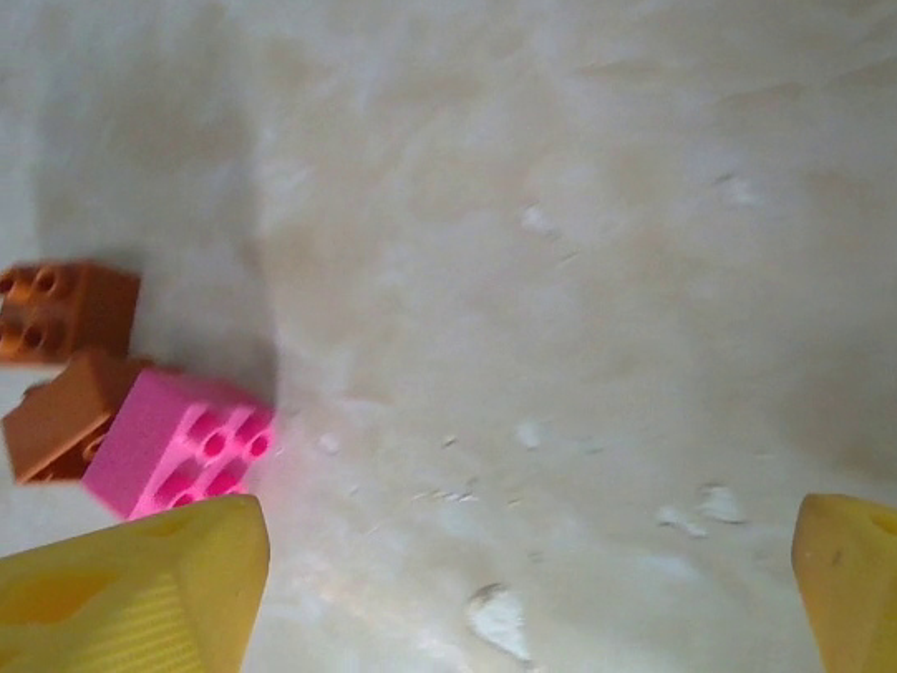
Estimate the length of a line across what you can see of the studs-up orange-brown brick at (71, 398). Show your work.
True span ≈ 3.7 cm
Endpoints: (21, 482), (100, 350)
Apparent span = √((100 − 21)² + (482 − 350)²) = 154 px
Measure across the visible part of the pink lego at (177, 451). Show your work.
True span ≈ 3.7 cm
Endpoints: (116, 418), (245, 488)
Apparent span = √((245 − 116)² + (488 − 418)²) = 147 px
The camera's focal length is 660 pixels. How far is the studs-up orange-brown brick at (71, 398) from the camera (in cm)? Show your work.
Depth = focal length × true span / apparent span = 660 × 3.7 / 154 = 15.9 cm
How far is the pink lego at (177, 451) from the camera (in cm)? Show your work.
Depth = focal length × true span / apparent span = 660 × 3.7 / 147 = 16.6 cm
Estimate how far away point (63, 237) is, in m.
0.22
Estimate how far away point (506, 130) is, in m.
0.18
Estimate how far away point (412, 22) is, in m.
0.20
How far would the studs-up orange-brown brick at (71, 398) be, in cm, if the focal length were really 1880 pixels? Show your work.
Depth = focal length × true span / apparent span = 1880 × 3.7 / 154 = 45.2 cm
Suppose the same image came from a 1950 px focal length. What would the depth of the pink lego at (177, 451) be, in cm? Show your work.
Depth = focal length × true span / apparent span = 1950 × 3.7 / 147 = 49.1 cm
